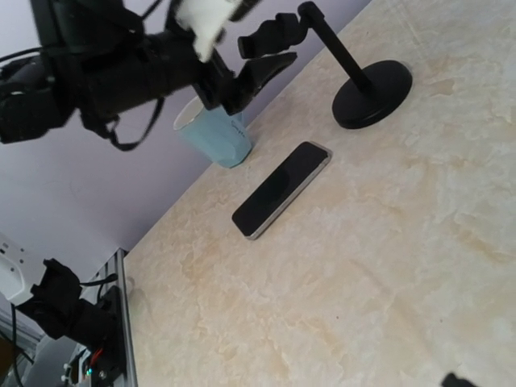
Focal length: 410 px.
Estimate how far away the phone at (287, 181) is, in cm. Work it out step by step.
True span ≈ 14.7 cm
Edges: (240, 231), (321, 146)
Apparent span = √((321 − 240)² + (231 − 146)²) = 117 px
Depth = focal length × true span / apparent span = 410 × 14.7 / 117 = 51.5 cm
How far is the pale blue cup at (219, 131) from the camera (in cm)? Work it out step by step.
True span ≈ 12.7 cm
Edges: (186, 106), (248, 154)
Apparent span = √((248 − 186)² + (154 − 106)²) = 78 px
Depth = focal length × true span / apparent span = 410 × 12.7 / 78 = 66.8 cm
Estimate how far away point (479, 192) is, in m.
0.320
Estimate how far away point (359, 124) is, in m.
0.489
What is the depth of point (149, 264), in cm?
65.8
